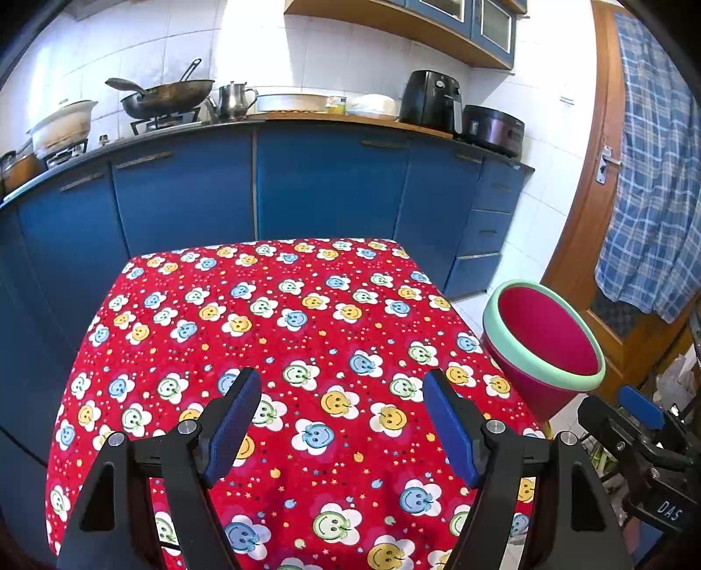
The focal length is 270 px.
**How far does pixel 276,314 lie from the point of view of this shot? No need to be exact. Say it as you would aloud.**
three hundred forty-nine millimetres

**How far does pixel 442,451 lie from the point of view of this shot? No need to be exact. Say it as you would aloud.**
two hundred sixteen millimetres

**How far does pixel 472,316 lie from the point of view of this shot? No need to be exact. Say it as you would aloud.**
one thousand two hundred eighty-one millimetres

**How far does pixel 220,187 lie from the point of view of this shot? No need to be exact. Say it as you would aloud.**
five hundred eighty-seven millimetres

